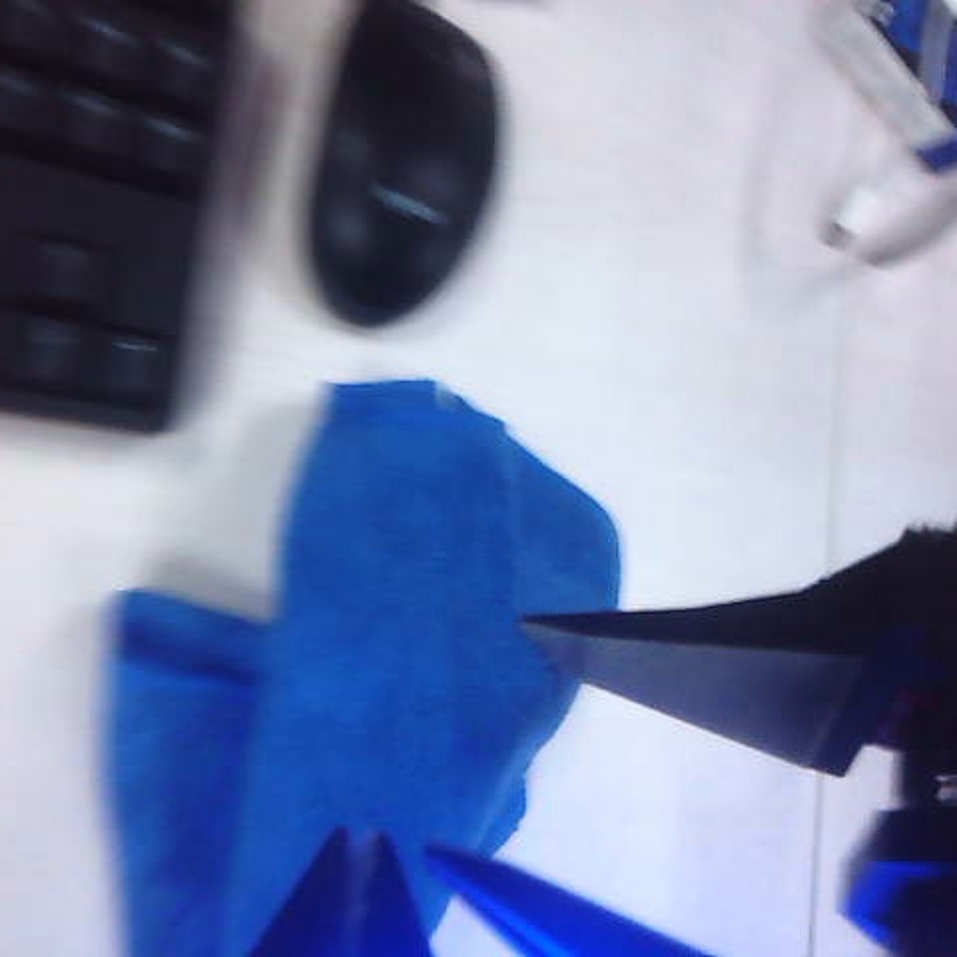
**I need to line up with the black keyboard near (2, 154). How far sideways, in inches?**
4.1 in to the left

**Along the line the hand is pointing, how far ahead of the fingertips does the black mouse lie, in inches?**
9.4 in

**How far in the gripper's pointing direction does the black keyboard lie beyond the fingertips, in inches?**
6.9 in

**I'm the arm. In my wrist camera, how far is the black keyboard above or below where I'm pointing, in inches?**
1.6 in up

